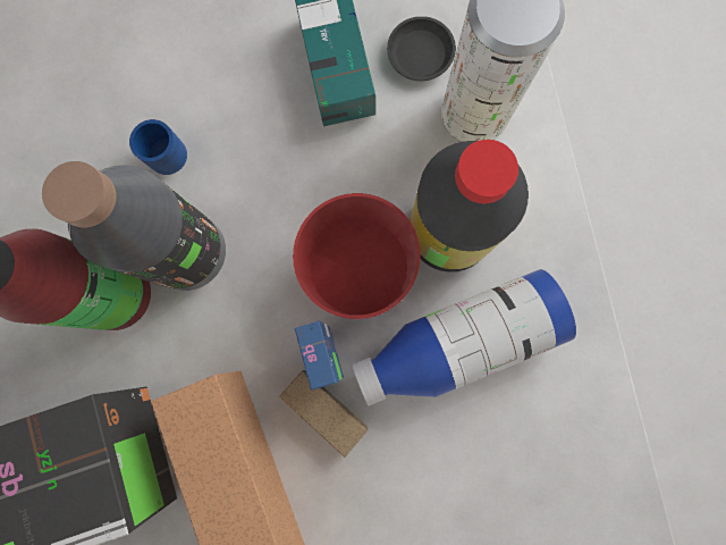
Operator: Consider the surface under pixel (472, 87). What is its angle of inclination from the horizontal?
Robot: 90 degrees
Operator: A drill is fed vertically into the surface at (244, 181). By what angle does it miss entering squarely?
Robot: 0 degrees
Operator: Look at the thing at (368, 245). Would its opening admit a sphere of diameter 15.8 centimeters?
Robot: no
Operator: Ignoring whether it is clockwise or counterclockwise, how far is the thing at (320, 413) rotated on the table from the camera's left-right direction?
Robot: 41 degrees
